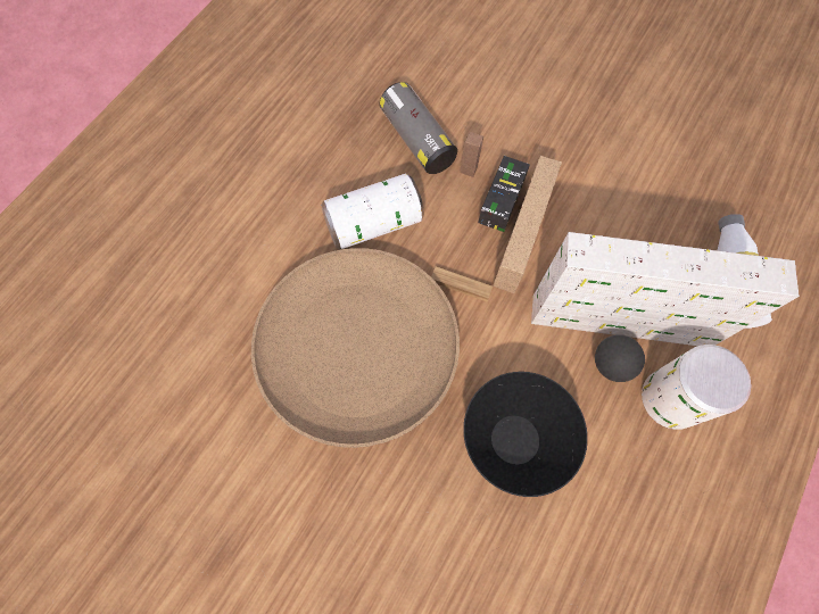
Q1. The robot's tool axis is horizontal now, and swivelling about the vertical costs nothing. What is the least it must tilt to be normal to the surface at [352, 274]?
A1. 66 deg

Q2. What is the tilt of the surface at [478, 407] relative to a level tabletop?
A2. 61 deg

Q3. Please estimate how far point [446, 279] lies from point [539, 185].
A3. 6.6 in

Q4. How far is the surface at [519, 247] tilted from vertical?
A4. 90 deg

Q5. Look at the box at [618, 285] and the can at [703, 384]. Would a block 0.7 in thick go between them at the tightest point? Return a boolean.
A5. true

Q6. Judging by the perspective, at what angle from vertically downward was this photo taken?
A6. 21 deg

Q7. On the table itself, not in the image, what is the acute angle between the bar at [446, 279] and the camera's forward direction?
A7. 70 deg

